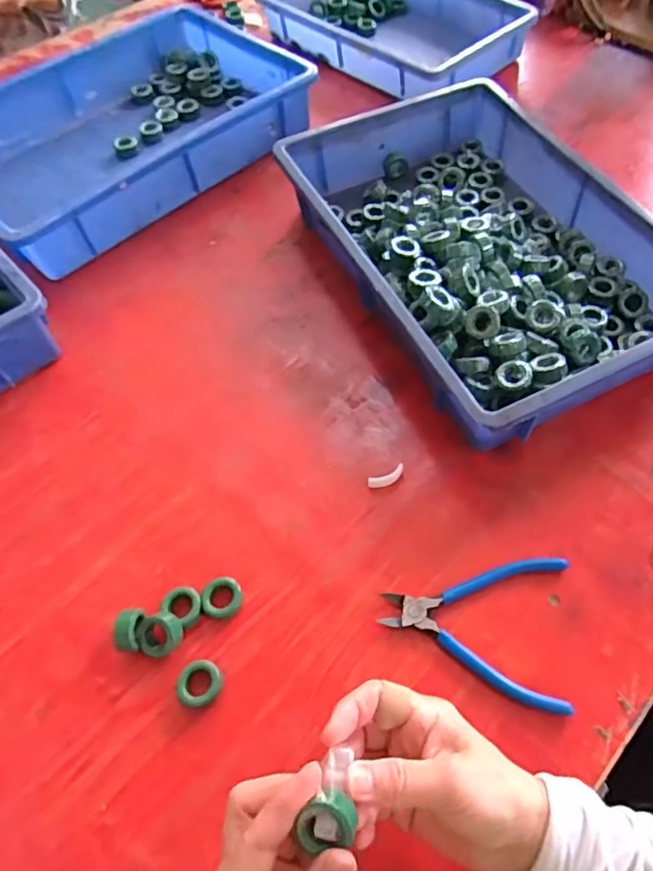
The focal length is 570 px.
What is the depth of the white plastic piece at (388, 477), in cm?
50.8
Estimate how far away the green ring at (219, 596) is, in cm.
45.1
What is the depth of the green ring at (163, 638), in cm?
42.9
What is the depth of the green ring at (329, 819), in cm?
29.1
